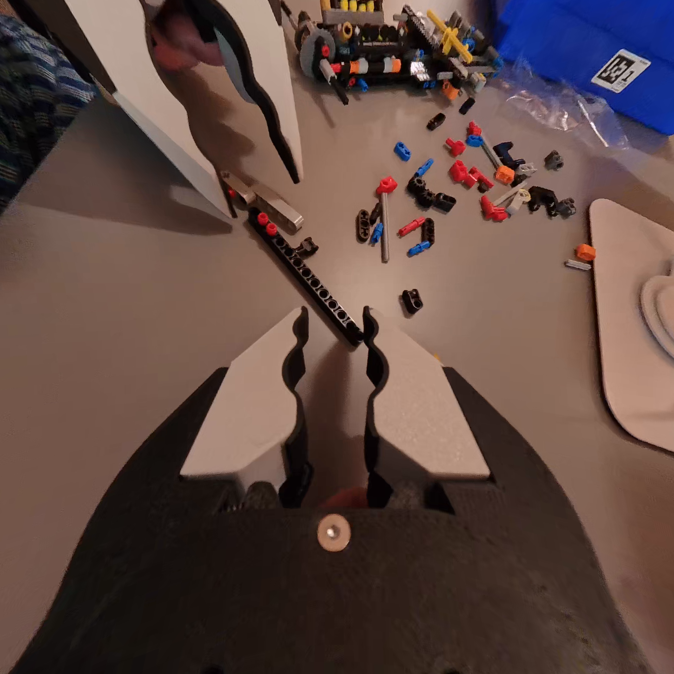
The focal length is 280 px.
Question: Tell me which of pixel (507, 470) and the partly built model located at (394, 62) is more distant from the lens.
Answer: the partly built model located at (394, 62)

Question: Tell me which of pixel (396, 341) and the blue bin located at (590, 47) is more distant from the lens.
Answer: the blue bin located at (590, 47)

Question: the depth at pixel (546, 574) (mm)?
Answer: 48 mm

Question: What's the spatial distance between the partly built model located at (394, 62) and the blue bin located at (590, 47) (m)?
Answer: 0.237 m

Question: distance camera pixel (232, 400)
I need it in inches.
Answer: 3.2 in

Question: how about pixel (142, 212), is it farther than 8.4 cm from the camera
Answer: yes

